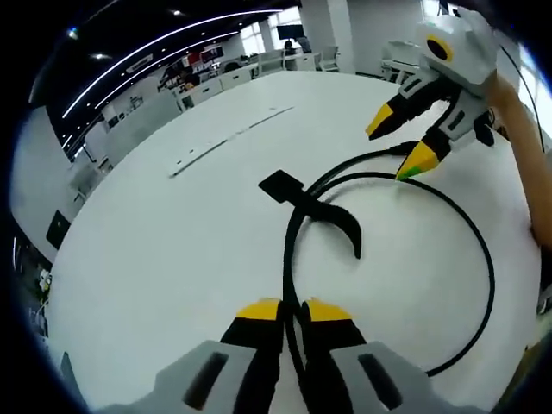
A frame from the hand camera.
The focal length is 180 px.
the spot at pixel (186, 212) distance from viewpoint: 0.205 metres
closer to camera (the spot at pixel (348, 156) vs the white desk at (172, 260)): the white desk at (172, 260)
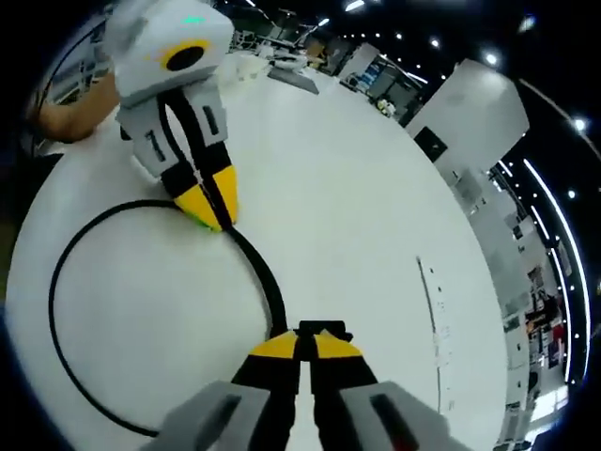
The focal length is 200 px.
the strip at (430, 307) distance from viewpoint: 0.230 metres
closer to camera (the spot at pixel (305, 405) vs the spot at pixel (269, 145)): the spot at pixel (305, 405)
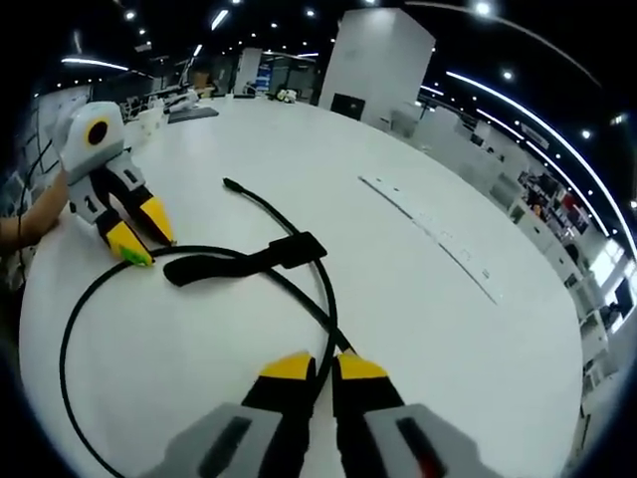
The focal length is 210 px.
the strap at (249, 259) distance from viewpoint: 0.163 metres
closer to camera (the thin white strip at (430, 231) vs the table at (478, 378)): the table
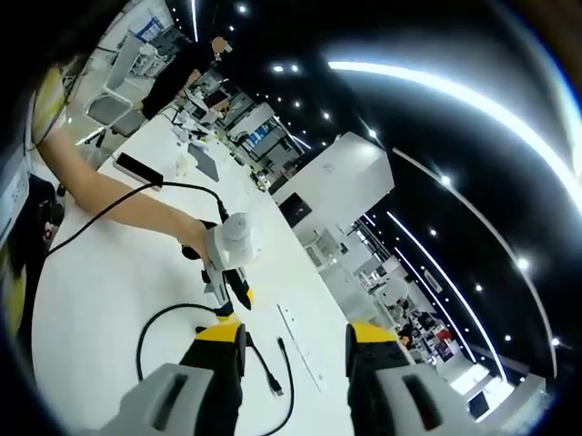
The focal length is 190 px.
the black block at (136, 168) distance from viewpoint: 0.359 metres
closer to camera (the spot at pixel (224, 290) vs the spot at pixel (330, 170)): the spot at pixel (224, 290)
